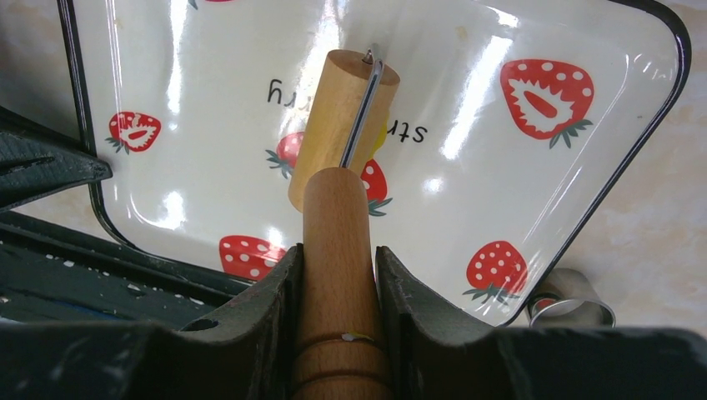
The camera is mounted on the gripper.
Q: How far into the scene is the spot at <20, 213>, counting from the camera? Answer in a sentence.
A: From where the picture was taken, the spot at <20, 213> is about 320 millimeters away.
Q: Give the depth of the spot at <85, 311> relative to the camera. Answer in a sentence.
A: The distance between the lens and the spot at <85, 311> is 370 millimeters.
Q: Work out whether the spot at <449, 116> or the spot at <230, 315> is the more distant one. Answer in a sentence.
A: Measured from the camera, the farther of the spot at <449, 116> and the spot at <230, 315> is the spot at <449, 116>.
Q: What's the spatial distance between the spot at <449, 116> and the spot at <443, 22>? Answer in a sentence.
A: The Euclidean distance from the spot at <449, 116> to the spot at <443, 22> measures 55 millimeters.
